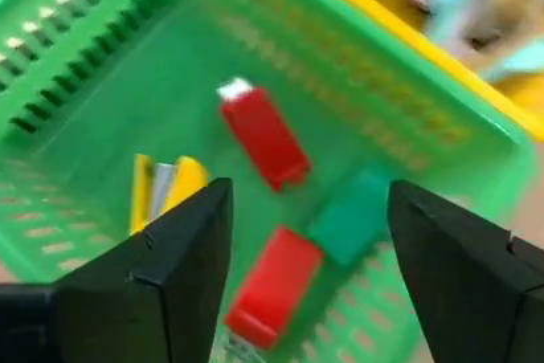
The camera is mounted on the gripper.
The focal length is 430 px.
<question>how wide is the red stapler, more than 30 millimeters?</question>
<answer>No</answer>
<question>how long is the thing, the red stapler
(in mm) A rough figure will do.</question>
<answer>46 millimeters</answer>
<question>Estimate the real-world distance between the green basket at [48, 77] and the red stapler at [261, 138]. (in mm) A rough figure will do.</question>
<answer>79 millimeters</answer>
